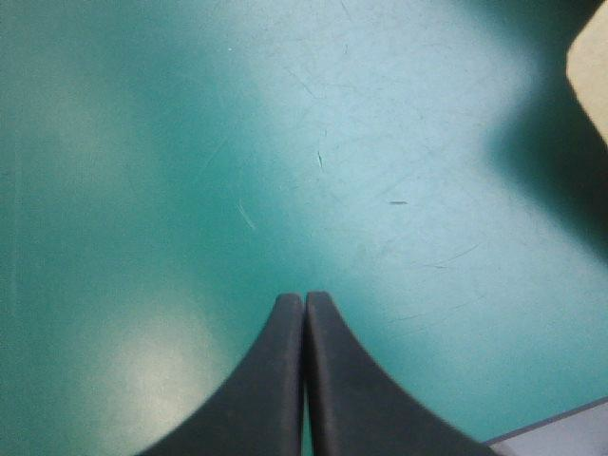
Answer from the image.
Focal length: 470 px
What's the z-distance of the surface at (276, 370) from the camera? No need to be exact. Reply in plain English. The camera sees the surface at (276, 370) at a depth of 81 mm.
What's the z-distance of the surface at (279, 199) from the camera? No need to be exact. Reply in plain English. The camera sees the surface at (279, 199) at a depth of 275 mm.
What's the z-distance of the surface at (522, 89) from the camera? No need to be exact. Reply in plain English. The camera sees the surface at (522, 89) at a depth of 270 mm.
